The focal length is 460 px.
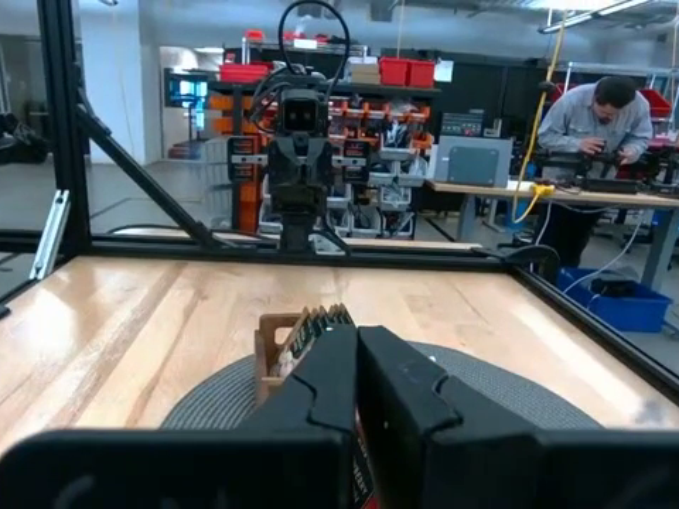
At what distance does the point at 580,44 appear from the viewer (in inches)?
179.81

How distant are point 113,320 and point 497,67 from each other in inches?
147.32

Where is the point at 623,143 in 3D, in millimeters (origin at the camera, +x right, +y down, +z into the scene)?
(1468, -577, 2493)

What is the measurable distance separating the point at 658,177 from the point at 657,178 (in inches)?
0.47

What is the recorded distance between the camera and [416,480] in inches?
2.59

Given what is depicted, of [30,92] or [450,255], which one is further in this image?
[30,92]

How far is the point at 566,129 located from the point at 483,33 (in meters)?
2.374

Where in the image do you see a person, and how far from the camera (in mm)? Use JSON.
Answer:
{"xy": [590, 127], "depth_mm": 2460}

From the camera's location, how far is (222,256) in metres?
0.741

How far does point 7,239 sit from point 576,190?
2.340m

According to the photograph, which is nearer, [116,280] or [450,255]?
[116,280]

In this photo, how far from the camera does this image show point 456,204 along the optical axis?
260.6 cm

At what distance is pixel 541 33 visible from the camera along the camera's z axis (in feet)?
14.491

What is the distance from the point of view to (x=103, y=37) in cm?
422.7

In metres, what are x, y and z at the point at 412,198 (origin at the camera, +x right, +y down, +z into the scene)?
(0.327, -0.254, 2.138)

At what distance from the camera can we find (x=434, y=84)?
83.41 inches

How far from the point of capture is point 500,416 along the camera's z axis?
64 mm
